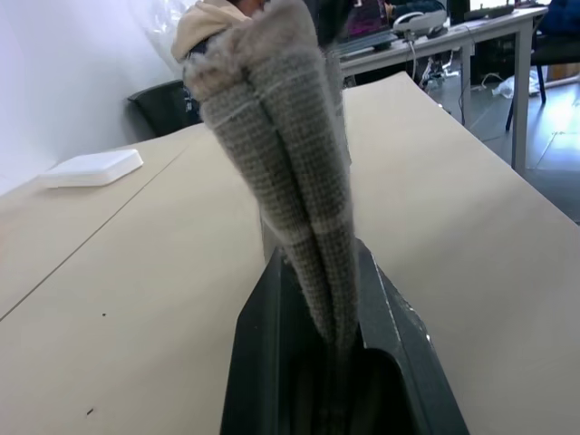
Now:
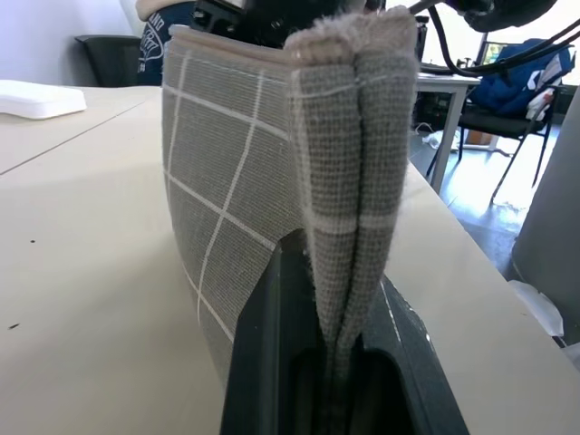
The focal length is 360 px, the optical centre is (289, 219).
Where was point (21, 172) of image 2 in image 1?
[93, 242]
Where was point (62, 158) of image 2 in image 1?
[126, 218]
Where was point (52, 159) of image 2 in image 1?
[117, 222]
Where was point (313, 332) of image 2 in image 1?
on the gripper
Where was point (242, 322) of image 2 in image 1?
on the gripper
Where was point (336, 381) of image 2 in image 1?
on the gripper
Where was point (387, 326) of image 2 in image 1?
on the gripper
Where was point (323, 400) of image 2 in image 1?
on the gripper
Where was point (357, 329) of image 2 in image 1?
on the gripper
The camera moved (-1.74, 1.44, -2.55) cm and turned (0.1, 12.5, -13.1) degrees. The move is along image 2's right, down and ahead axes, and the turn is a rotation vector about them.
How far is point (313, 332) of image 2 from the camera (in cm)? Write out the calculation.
Same point in image 1: it moves with the camera, so can't triangulate
Depth by eye ≈ 5.9 cm
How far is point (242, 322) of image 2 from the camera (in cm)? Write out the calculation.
Same point in image 1: it moves with the camera, so can't triangulate
Depth by eye ≈ 6.2 cm
